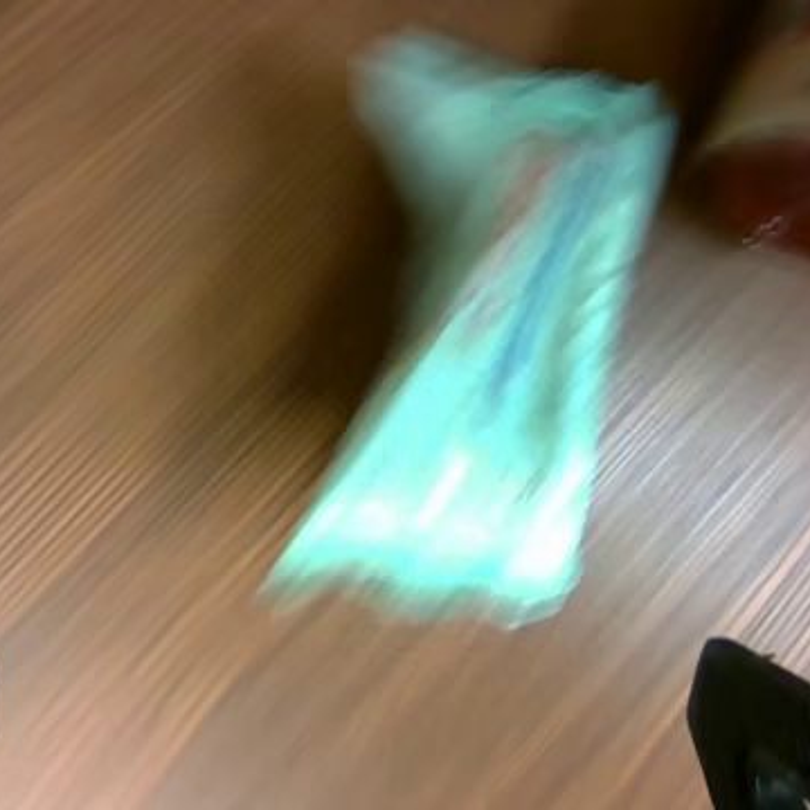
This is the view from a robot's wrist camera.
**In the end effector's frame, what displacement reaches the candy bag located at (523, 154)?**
3.8 cm to the right, then 5.5 cm up, then 9.1 cm forward

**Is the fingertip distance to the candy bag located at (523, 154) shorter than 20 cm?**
Yes

